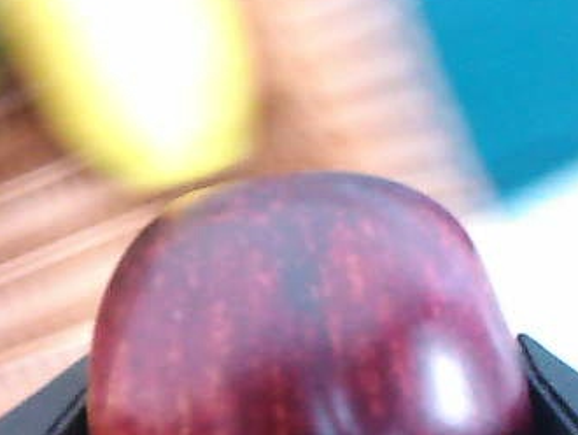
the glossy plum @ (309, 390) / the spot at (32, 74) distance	17.7 centimetres.
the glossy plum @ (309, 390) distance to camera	9.7 centimetres.
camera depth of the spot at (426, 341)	10.1 centimetres.
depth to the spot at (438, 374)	10.0 centimetres.
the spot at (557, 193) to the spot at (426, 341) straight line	19.9 centimetres.
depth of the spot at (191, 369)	10.1 centimetres.
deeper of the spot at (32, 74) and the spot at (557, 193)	The spot at (557, 193).
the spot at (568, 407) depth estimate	9.8 centimetres.
